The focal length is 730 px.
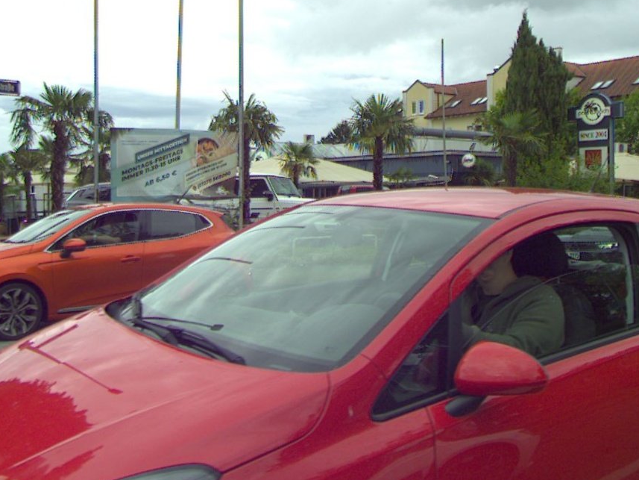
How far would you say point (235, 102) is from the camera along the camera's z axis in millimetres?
15795

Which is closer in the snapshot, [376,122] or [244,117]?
[244,117]

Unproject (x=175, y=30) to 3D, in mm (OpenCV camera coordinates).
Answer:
(-2953, -4111, 14538)

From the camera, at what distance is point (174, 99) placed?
1464 centimetres

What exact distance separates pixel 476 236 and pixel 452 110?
7718 cm

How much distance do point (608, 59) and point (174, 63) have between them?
209ft

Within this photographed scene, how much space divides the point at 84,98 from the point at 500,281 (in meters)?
12.7

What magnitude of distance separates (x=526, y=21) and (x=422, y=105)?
180ft

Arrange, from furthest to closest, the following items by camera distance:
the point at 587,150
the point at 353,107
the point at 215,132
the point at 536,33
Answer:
the point at 536,33 > the point at 587,150 > the point at 353,107 > the point at 215,132

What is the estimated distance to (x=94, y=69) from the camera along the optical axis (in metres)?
13.5

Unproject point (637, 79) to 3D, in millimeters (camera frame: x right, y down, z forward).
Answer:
(23441, -11654, 57645)

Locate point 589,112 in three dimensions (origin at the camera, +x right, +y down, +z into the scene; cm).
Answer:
(902, -422, 2601)

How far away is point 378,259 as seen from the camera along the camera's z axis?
4.00 meters

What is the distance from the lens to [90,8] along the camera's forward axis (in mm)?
13461

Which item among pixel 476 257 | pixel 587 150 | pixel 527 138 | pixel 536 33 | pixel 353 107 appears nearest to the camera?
pixel 476 257

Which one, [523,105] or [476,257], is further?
[523,105]

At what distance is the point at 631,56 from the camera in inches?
2691

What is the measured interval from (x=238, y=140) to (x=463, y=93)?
66263 millimetres

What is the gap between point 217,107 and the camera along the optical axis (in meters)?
16.9

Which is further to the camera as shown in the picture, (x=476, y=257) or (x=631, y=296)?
(x=631, y=296)

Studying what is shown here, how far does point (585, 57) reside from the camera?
7277 cm

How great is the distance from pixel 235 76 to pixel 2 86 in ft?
17.4

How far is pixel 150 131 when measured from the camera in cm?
1436
